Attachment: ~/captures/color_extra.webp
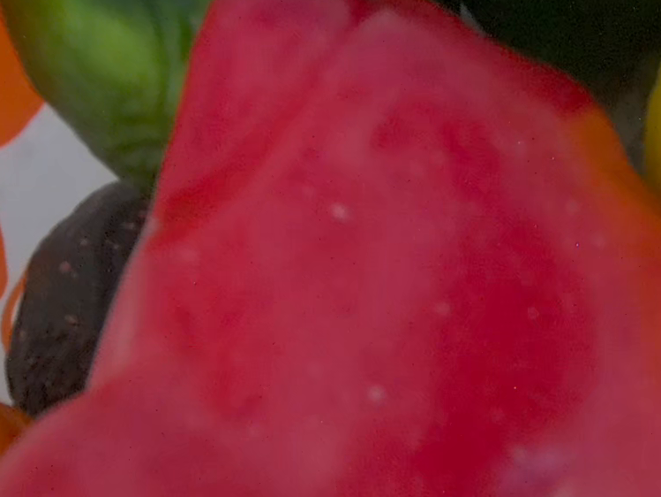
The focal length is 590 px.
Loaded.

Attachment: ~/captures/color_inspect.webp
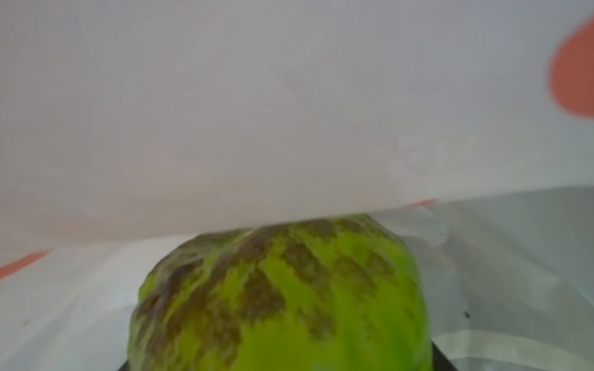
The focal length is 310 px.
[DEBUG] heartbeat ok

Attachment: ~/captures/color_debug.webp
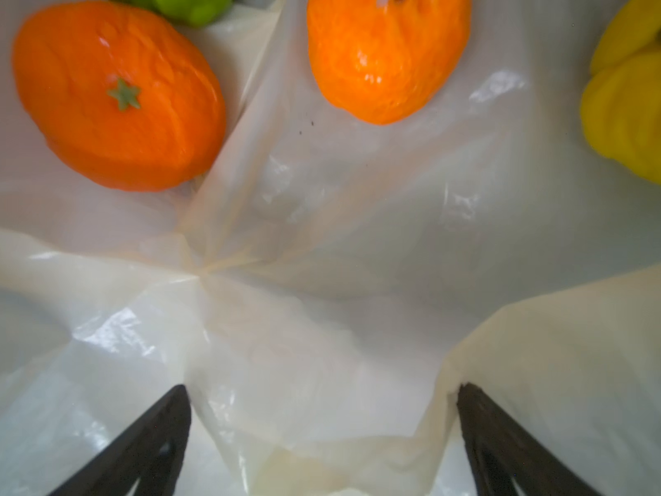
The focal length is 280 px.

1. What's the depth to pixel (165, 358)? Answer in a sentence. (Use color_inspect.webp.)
The camera is separated from pixel (165, 358) by 63 millimetres.
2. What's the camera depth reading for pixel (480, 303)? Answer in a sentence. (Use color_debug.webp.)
Pixel (480, 303) sits 138 millimetres from the camera.
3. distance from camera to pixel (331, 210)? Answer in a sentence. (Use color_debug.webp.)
Pixel (331, 210) appears at a camera distance of 146 millimetres.
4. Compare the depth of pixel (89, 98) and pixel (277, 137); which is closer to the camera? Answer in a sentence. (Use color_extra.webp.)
In the comparison between pixel (89, 98) and pixel (277, 137), the closer to the camera is pixel (277, 137).
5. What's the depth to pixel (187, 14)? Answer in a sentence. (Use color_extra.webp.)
The camera depth at pixel (187, 14) is 89 millimetres.
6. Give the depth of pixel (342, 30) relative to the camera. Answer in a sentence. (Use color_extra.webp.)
The camera depth at pixel (342, 30) is 70 millimetres.
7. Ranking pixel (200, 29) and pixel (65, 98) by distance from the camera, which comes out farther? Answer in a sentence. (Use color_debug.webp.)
Out of pixel (200, 29) and pixel (65, 98), the one further from the camera is pixel (200, 29).
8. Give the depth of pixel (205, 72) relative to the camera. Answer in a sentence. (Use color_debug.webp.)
The camera depth at pixel (205, 72) is 111 millimetres.
